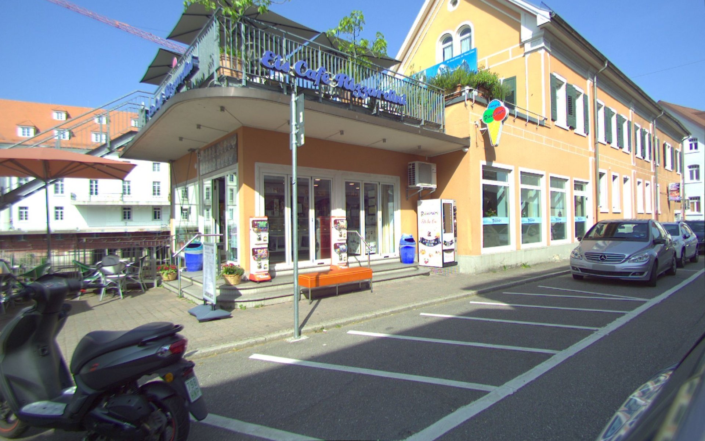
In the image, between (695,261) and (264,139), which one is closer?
(264,139)

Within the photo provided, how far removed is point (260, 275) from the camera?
7.13 meters

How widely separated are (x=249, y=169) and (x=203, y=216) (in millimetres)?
2869

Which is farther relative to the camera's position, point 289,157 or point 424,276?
point 424,276

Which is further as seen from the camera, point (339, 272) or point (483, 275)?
point (483, 275)

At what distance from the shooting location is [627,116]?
20.2 m

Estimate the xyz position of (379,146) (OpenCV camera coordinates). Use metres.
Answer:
(0.85, -1.81, 9.80)

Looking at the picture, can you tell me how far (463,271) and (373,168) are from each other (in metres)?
3.84

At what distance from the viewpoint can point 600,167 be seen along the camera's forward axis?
54.0 ft

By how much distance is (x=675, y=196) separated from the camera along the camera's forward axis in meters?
26.5

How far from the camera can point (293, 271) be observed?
316 inches

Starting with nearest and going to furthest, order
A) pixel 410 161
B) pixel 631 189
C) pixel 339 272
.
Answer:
pixel 339 272 → pixel 410 161 → pixel 631 189

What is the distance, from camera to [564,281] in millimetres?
9204

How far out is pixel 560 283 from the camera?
898cm

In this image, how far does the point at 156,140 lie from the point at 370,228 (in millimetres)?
6015

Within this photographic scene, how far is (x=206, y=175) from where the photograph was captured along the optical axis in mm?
9112

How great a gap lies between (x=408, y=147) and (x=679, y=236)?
990cm

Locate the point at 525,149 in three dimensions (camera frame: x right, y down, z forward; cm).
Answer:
(592, -215, 1215)

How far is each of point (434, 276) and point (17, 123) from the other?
6258 centimetres

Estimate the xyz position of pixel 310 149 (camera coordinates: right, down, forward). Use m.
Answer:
(-0.86, -1.48, 8.40)

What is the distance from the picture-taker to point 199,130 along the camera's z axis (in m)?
8.06

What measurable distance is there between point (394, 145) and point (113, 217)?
173 feet

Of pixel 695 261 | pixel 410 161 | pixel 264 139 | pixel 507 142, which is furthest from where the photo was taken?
pixel 695 261
